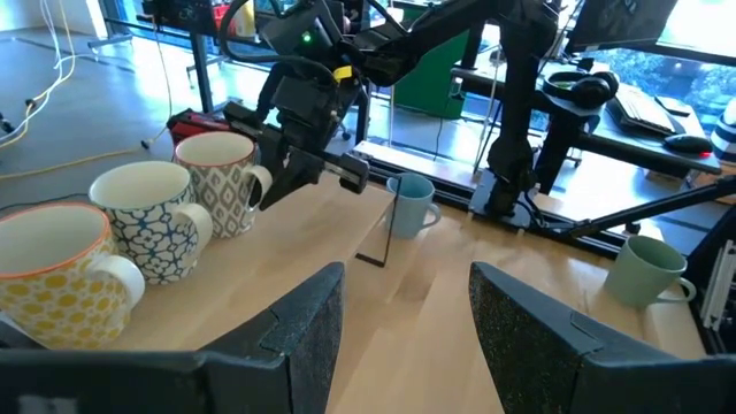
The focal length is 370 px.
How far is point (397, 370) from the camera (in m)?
0.496
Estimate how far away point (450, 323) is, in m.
0.568
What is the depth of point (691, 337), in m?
0.598
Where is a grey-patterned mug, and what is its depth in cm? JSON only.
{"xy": [215, 154], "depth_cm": 41.0}
